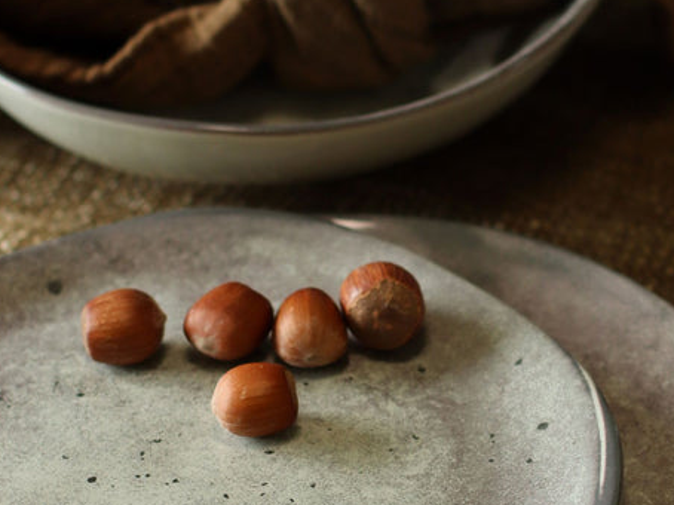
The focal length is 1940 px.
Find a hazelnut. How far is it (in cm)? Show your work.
Position in the image: (229, 321)
Edge pixels: (186, 337), (272, 306)
Apparent span = √((272 - 186)² + (337 - 306)²) = 91 px
Real span ≈ 2.2 cm
Depth = focal length × real span / apparent span = 1940 × 2.2 / 91 = 46.9 cm
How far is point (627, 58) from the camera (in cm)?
61.9
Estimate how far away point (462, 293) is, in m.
0.485
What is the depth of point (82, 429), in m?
0.454
